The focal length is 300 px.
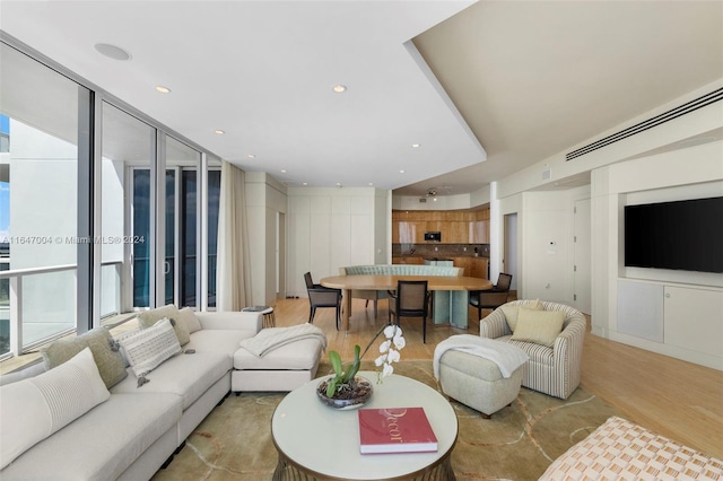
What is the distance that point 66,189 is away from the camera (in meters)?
2.65

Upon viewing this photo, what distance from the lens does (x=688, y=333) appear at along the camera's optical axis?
352 cm

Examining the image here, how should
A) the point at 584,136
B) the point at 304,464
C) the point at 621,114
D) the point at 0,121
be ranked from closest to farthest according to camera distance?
the point at 304,464
the point at 0,121
the point at 621,114
the point at 584,136

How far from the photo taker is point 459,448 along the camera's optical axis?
201 cm

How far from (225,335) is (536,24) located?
375 centimetres

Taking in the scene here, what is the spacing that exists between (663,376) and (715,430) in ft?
3.34

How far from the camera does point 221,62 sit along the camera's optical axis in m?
2.24

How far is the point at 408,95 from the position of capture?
9.05 ft

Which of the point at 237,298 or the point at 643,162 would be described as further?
the point at 237,298

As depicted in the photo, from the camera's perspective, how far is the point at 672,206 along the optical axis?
3.71 meters

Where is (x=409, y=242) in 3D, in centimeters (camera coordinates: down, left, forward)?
(6, -158, 984)

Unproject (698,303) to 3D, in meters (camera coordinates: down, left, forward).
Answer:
(0.73, -3.91, 3.45)

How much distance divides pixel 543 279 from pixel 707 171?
329 centimetres

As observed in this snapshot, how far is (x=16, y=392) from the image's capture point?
1422 mm

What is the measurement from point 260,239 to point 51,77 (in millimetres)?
3859

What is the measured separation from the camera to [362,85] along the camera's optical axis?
2.57m

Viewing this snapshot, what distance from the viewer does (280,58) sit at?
2.18 meters

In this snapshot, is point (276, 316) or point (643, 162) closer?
point (643, 162)

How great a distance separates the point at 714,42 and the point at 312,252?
23.1 ft

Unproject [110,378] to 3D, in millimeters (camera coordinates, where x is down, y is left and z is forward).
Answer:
(940, 1707, 2023)

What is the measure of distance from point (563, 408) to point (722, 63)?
11.0 feet

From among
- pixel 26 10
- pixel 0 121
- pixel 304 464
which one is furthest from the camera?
pixel 0 121

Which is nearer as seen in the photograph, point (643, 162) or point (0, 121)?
point (0, 121)
